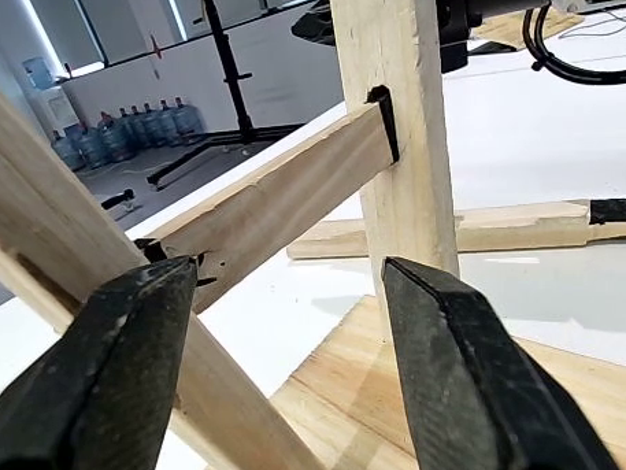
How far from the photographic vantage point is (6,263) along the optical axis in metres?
0.074

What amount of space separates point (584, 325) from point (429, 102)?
157 mm

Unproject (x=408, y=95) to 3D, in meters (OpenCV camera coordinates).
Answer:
(0.036, -0.053, 0.157)

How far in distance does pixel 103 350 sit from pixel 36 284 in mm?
28

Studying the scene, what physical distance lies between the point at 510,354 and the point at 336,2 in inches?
5.60

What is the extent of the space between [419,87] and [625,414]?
160mm

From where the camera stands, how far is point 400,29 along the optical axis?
14.7cm

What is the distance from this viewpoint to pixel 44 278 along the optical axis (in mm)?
77

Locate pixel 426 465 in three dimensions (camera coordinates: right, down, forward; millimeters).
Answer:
(20, 41, 75)

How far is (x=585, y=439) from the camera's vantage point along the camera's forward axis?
0.056 m

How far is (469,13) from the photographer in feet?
0.748

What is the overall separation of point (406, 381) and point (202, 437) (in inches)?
2.25

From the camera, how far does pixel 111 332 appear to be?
62mm

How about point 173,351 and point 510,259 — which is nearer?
point 173,351

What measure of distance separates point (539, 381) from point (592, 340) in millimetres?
198

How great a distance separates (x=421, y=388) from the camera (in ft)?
0.251

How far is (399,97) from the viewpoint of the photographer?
16.0 cm

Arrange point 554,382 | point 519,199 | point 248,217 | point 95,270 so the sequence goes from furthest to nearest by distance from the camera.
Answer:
point 519,199 > point 248,217 > point 95,270 > point 554,382

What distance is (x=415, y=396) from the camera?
0.080 metres

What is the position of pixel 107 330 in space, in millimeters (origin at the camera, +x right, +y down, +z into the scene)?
(-31, 15, 63)

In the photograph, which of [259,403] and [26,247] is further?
[259,403]

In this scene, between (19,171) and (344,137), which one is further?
(344,137)

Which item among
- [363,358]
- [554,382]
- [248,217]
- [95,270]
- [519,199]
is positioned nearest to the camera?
[554,382]
